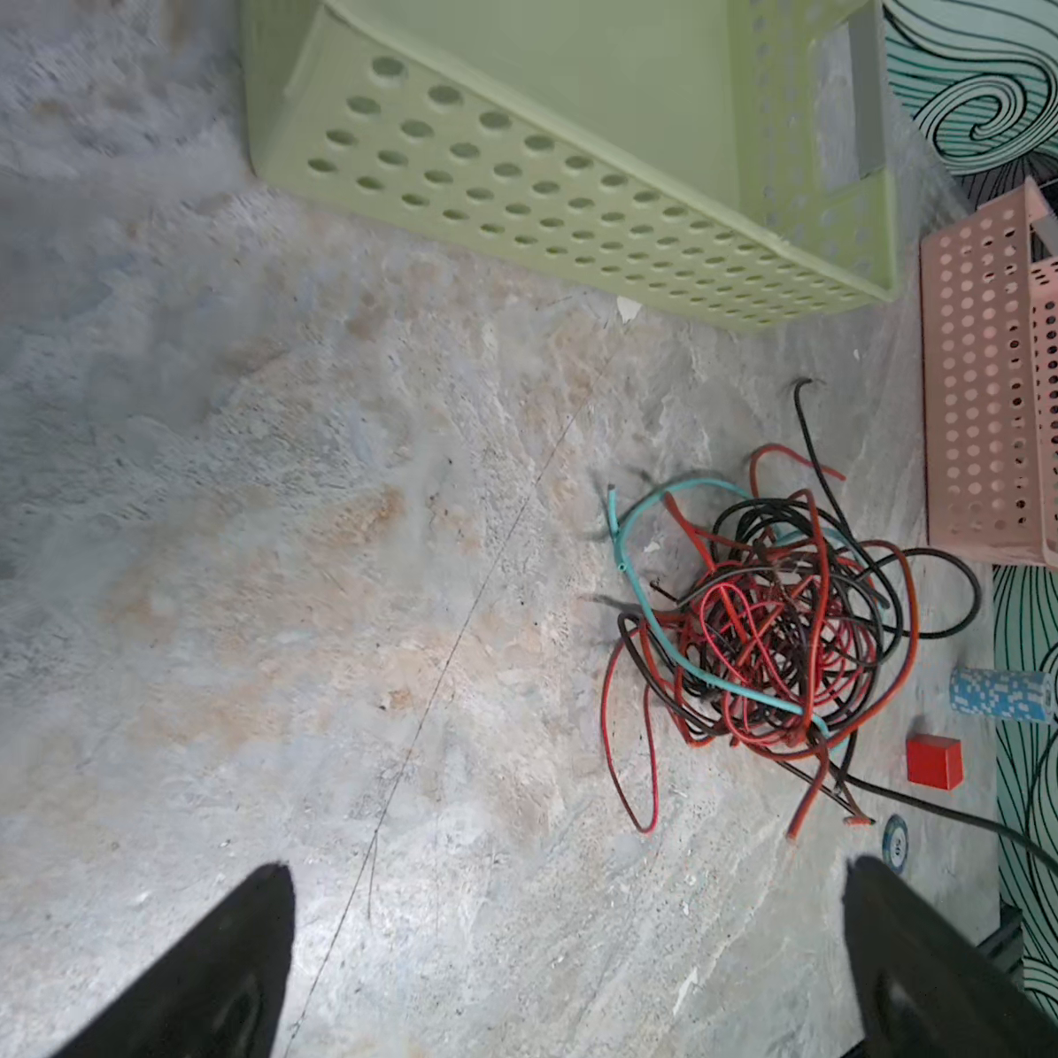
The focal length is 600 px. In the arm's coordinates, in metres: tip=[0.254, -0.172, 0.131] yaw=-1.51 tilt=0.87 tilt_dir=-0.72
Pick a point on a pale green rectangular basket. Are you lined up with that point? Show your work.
Pale green rectangular basket: at (593, 138)
Where the gripper would land, going straight down: (319, 747)
Offset right in the picture: about 0.040 m
Offset up in the picture: about 0.163 m
Picture right, in the arm's axes = (cos(yaw), sin(yaw)) = (cos(-1.51), sin(-1.51)) = (0.061, -0.998)
Picture up, in the arm's axes = (-sin(yaw), cos(yaw)) = (0.998, 0.061)
Move = offset right * picture right + offset up * picture up = 0.040 * (0.061, -0.998) + 0.163 * (0.998, 0.061) = (0.165, -0.030) m
Goal = tip + move = (0.254, -0.172) + (0.165, -0.030) = (0.419, -0.202) m
Length of the move = sqrt(0.165^2 + (-0.030)^2) = 0.168 m
Lined up (within 0.02 m)? 0.168 >= 0.02, so no
